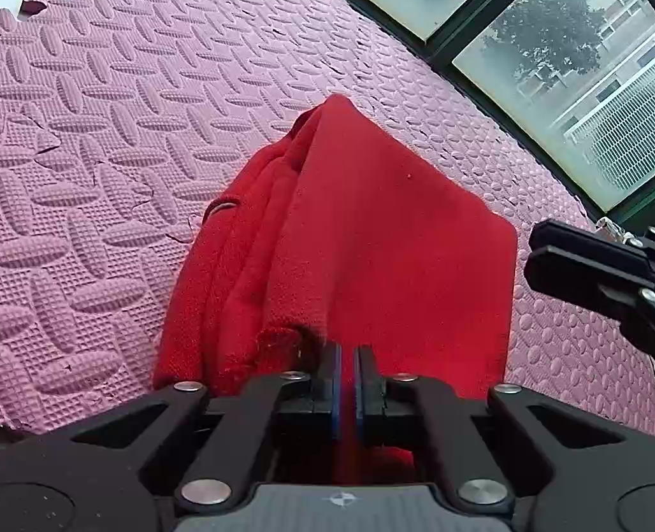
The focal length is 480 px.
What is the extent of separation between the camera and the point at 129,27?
0.29 m

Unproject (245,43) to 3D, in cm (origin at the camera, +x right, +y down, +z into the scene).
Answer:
(-7.3, -19.3, 37.7)

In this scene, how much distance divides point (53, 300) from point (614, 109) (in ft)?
3.26

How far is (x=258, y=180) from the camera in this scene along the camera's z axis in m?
0.19

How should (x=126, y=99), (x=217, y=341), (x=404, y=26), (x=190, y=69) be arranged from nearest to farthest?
(x=217, y=341), (x=126, y=99), (x=190, y=69), (x=404, y=26)

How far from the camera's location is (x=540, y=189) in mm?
729

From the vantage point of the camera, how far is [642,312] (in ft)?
0.46

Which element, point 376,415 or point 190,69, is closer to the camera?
point 376,415

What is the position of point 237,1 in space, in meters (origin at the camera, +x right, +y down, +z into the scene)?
(-0.094, -0.266, 0.420)

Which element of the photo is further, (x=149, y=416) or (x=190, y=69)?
(x=190, y=69)

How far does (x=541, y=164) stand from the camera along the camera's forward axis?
85.6 cm

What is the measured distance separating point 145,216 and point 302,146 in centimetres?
8.1

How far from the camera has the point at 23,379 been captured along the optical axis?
5.39 inches

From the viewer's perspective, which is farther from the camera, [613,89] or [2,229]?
[613,89]

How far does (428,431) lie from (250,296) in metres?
0.08

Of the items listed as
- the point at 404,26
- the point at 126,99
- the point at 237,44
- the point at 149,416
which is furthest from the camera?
the point at 404,26

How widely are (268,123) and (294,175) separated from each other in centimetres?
14.9

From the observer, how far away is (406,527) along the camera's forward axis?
0.05m

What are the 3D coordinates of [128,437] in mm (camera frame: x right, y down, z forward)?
(-39, 34, 82)

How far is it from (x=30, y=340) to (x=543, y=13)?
0.85 metres

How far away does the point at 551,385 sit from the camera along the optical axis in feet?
1.21

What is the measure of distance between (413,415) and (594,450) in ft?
0.13

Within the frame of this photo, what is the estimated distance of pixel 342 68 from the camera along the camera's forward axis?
47.4cm
